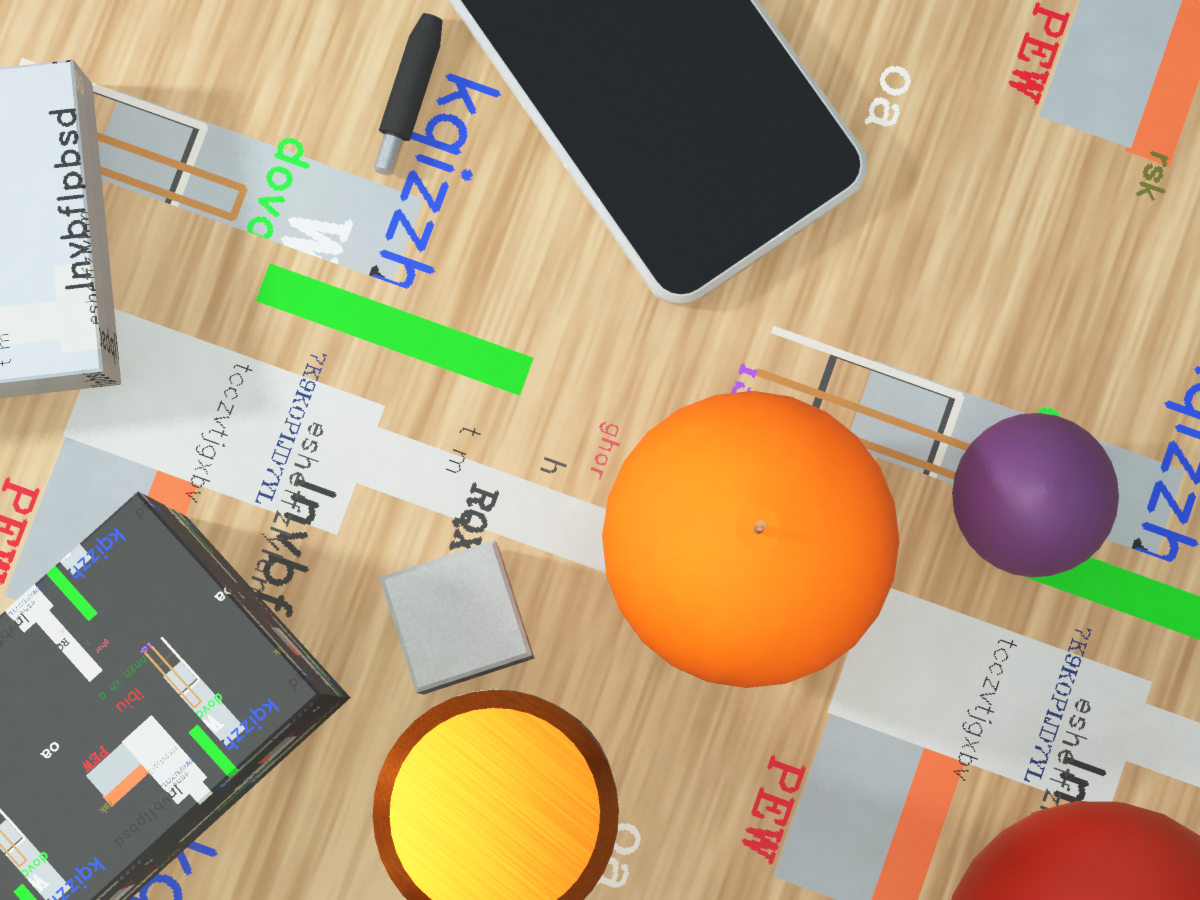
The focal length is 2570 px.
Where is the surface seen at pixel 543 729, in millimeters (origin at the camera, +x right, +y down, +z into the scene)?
(-12, 60, 551)

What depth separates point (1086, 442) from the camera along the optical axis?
0.658m

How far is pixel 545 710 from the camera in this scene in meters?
0.554

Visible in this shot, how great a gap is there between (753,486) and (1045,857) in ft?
0.375

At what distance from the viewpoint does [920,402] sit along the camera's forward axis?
69.4cm

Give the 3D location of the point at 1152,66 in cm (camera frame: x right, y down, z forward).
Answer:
(15.1, -10.5, 70.4)

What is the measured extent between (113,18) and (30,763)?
0.216m

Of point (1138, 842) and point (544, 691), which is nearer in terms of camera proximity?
point (1138, 842)

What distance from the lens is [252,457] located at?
0.693m

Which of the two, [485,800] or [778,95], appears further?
[778,95]

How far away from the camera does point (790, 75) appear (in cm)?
69.6

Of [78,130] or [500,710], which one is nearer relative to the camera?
[500,710]

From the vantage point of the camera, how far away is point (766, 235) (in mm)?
691

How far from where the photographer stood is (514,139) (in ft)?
2.303

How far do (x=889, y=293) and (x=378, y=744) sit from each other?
0.602ft

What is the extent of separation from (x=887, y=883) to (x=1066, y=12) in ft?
0.794

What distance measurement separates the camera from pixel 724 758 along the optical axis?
684mm
